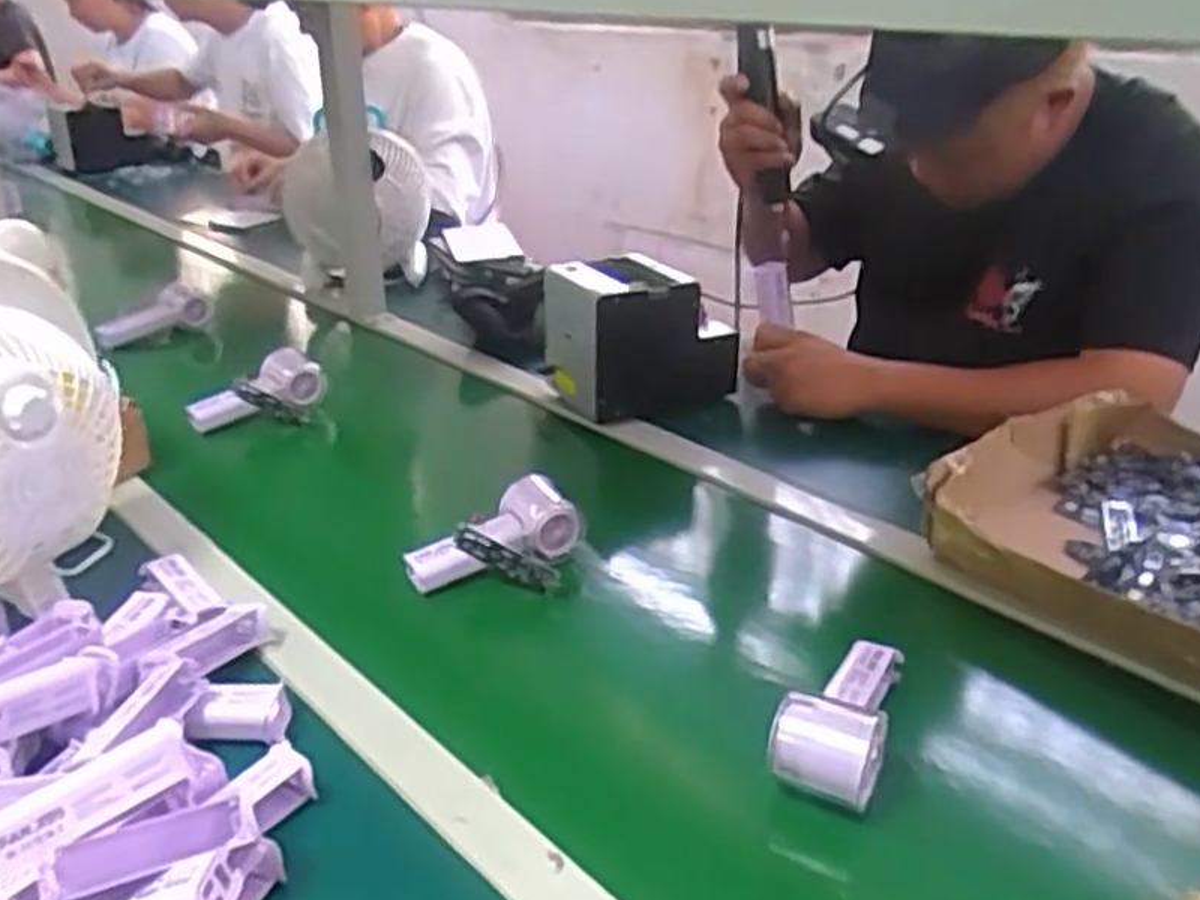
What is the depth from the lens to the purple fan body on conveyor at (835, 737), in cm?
66.9
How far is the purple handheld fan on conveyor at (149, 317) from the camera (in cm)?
142.6
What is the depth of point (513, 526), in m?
0.828
